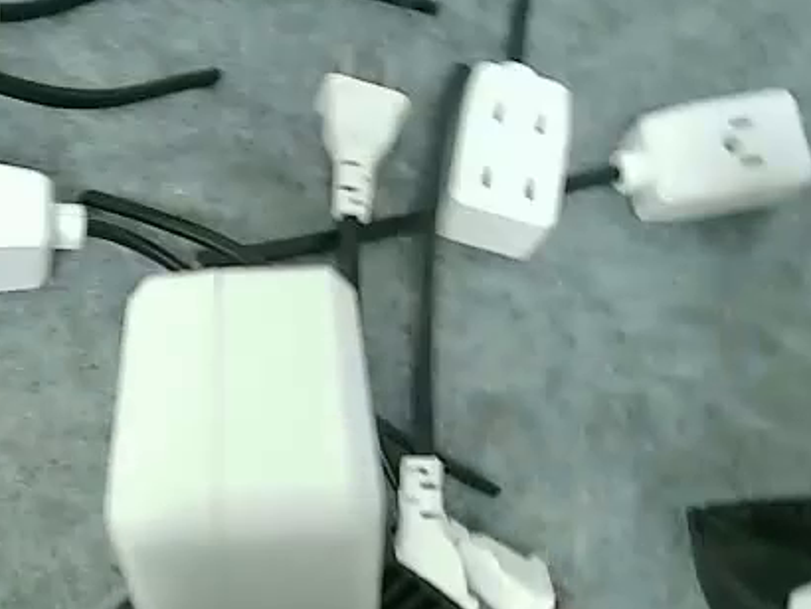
longest extent of the small white plug @ (x=726, y=153) = 5.7 cm
the small white plug @ (x=726, y=153) breadth = 3.3 cm
